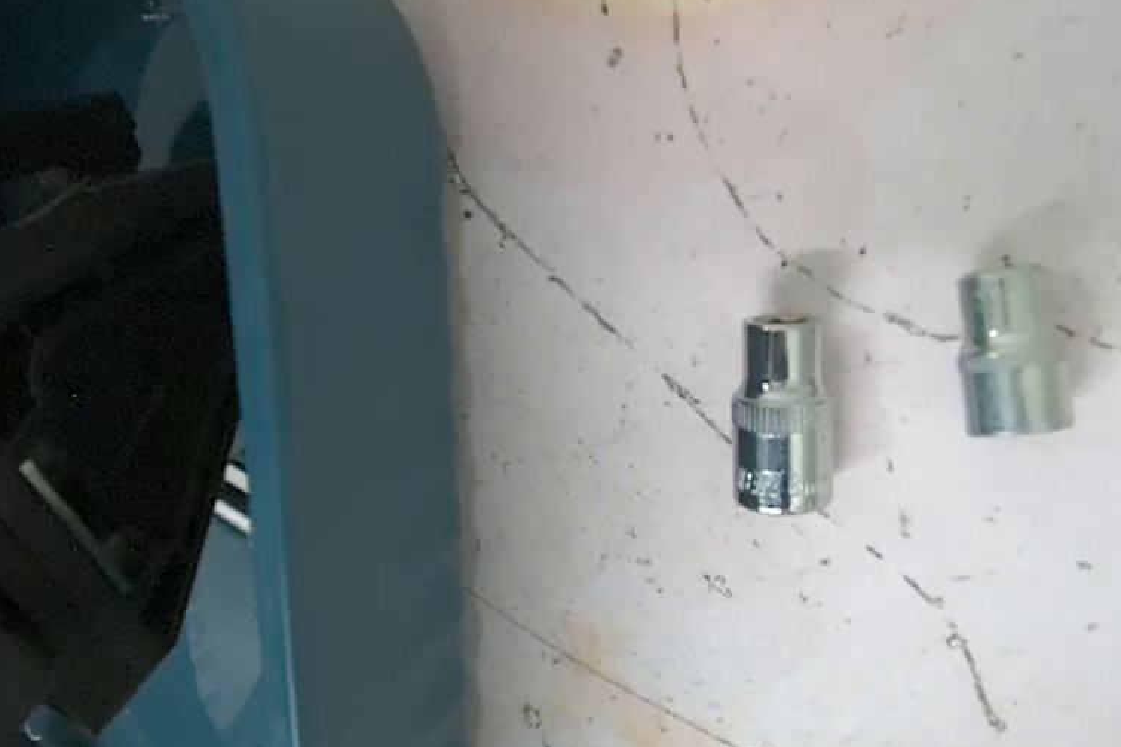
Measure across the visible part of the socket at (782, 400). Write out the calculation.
True span ≈ 3.0 cm
Opposite edges: (782, 317), (782, 514)
Span in the image = 514 − 317 = 197 px
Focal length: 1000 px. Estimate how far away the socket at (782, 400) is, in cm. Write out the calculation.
Depth = focal length × true span ÷ span in the image = 1000 × 3.0 ÷ 197 = 15.2 cm
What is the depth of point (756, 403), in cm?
16.0
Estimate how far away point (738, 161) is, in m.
0.169
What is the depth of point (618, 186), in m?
0.177
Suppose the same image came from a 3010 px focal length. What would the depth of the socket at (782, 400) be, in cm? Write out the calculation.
Depth = focal length × true span ÷ span in the image = 3010 × 3.0 ÷ 197 = 45.8 cm
